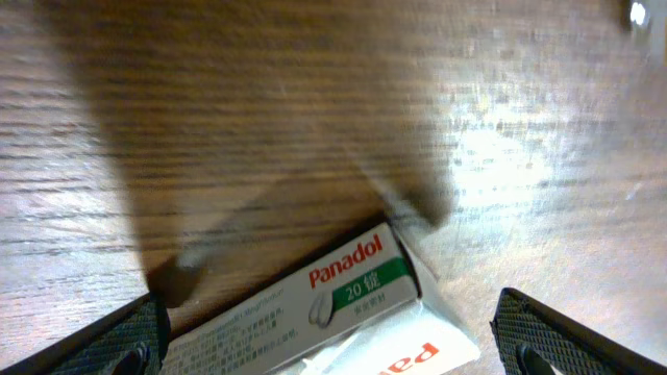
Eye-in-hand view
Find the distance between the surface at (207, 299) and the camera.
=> about 10.2 cm
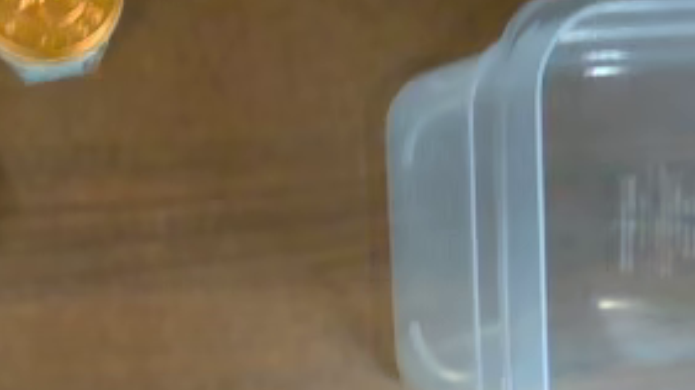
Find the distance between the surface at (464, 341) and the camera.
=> about 29.0 cm
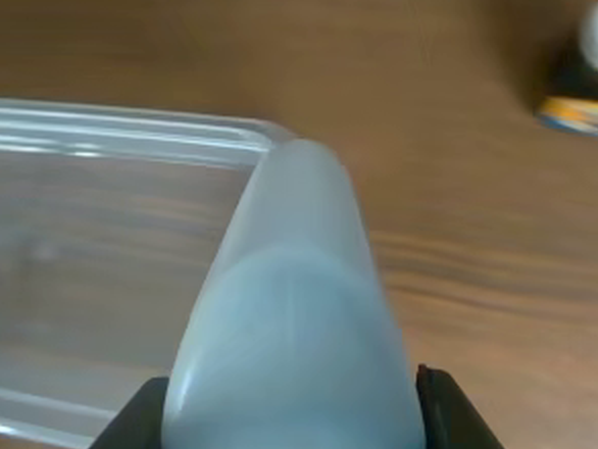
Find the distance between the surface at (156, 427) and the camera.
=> about 8.1 cm
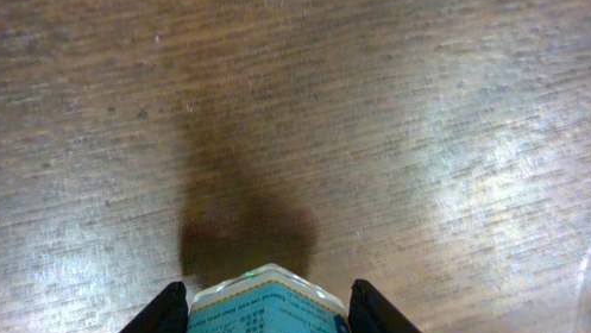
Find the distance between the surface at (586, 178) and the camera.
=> about 11.0 cm
